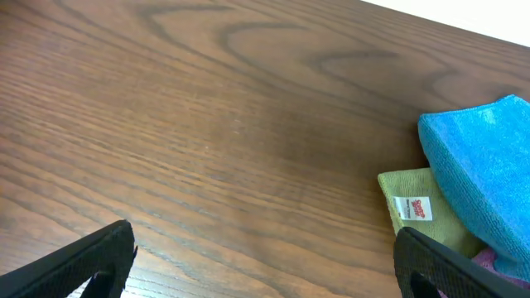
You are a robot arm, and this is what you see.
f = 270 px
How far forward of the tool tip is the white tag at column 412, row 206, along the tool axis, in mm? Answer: About 130 mm along the axis.
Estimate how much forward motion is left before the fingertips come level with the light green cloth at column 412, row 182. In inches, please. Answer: It's 6.0 in.
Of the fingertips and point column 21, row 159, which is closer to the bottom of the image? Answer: The fingertips are nearer the bottom of the image than point column 21, row 159.
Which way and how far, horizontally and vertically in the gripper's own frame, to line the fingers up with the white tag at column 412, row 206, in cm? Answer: To line the gripper up with the white tag at column 412, row 206 in its own frame, it should move 13.7 cm right and 8.0 cm down.
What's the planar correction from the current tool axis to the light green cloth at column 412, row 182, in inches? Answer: Move the gripper 5.7 in right and 2.6 in down.
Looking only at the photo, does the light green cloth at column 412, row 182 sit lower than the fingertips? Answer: No.
